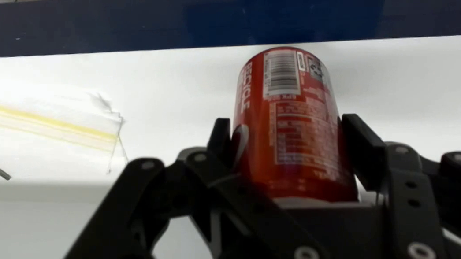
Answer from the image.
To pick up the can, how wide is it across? ~51 millimetres
